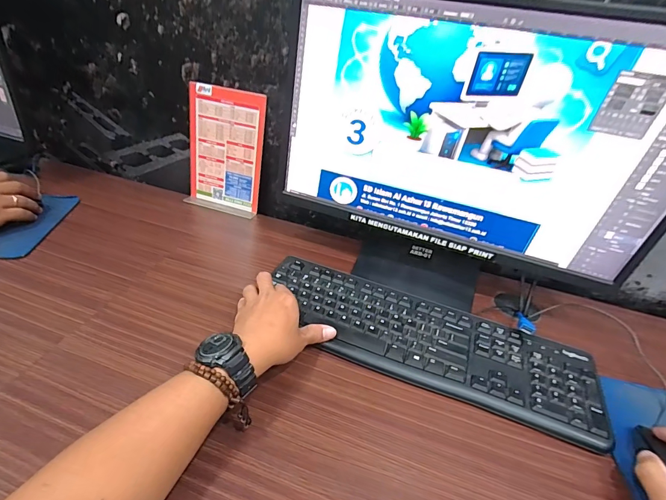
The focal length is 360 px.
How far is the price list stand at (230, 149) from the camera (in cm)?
68.6
